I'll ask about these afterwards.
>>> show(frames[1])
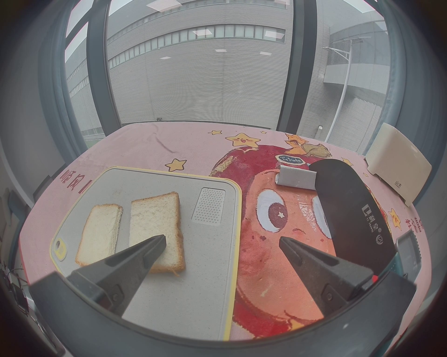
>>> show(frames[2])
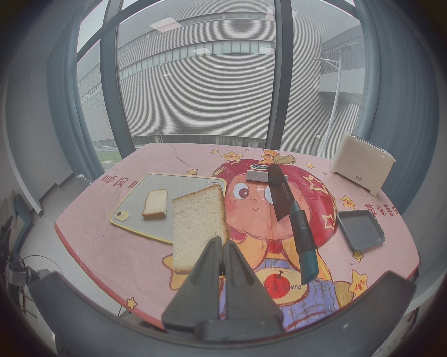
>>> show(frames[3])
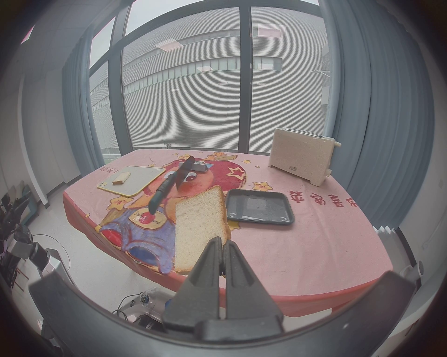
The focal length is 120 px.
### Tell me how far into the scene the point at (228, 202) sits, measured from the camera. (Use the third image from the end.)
13.8 cm

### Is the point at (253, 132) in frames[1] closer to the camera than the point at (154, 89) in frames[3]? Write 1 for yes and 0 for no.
1

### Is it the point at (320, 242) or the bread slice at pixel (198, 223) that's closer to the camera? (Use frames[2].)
the bread slice at pixel (198, 223)

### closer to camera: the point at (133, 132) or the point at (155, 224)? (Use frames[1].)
the point at (155, 224)

